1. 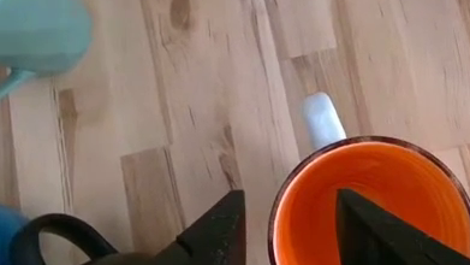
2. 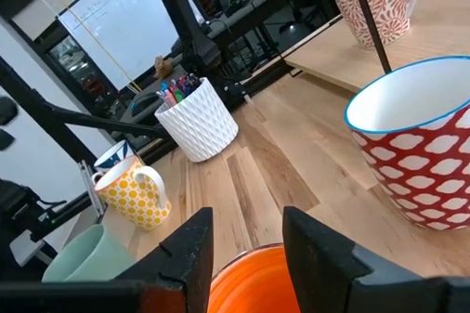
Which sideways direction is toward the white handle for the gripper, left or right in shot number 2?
Left
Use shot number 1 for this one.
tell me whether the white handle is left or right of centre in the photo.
Right
